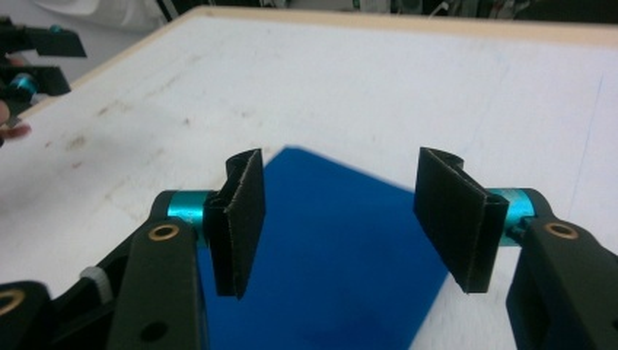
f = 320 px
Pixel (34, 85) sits 24.1 cm from the camera.
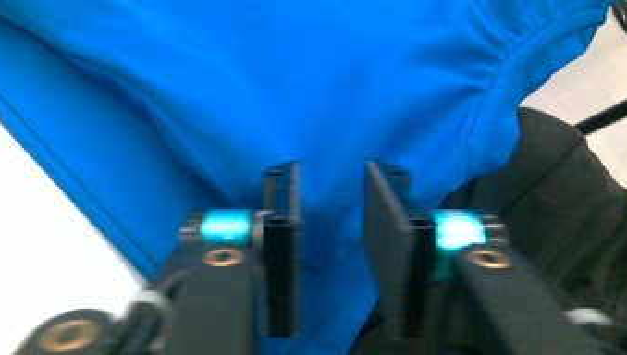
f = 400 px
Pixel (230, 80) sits 14.0 cm from the camera.
